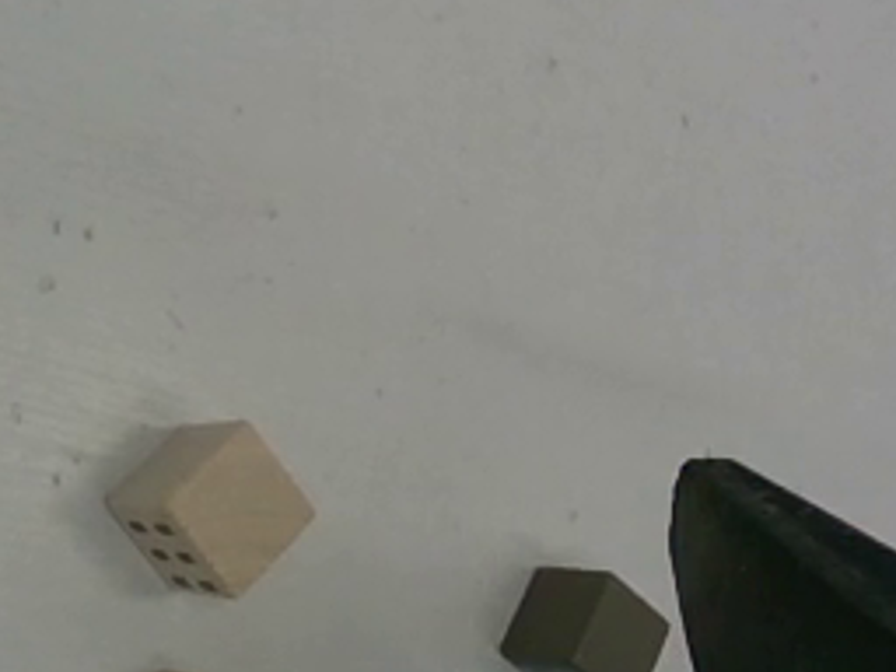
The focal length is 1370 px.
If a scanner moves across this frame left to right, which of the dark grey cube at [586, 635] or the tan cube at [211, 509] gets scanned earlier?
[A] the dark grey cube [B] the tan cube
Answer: B
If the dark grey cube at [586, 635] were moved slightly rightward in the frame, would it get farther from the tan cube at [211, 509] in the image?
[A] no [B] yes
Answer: B
